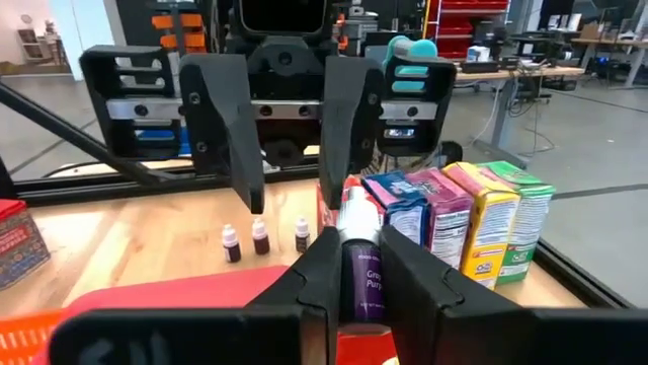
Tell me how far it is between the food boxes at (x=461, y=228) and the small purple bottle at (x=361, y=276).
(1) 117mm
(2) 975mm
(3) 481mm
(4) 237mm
(4)
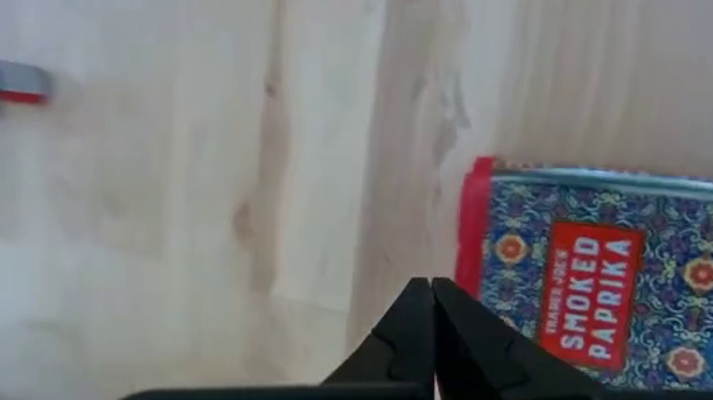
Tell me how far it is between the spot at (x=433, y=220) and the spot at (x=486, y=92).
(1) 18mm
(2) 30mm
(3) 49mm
(3)
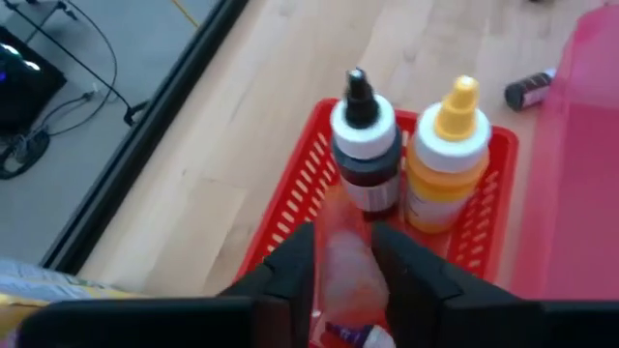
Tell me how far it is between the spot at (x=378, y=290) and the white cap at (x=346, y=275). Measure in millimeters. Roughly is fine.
10mm
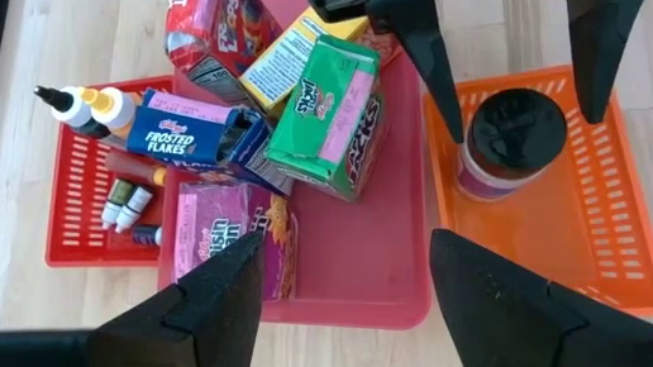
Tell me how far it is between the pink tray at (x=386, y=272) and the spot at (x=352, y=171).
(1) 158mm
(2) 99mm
(2)
